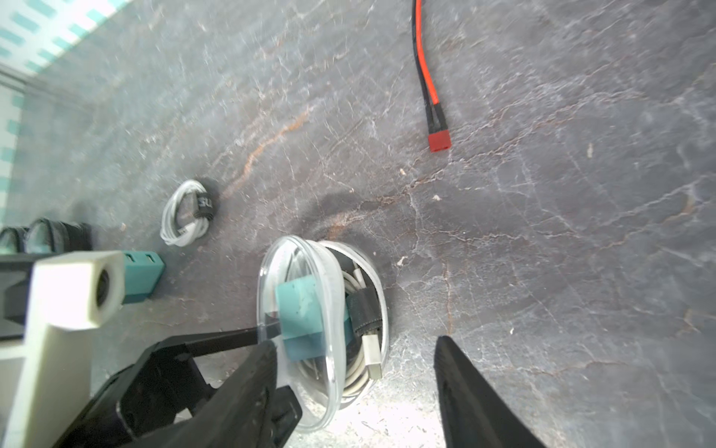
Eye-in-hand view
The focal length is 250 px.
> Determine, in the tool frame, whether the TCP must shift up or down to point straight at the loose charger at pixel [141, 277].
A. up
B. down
B
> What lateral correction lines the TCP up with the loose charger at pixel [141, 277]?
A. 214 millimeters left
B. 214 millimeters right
A
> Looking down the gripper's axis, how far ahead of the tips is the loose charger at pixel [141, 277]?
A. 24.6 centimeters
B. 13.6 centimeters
B
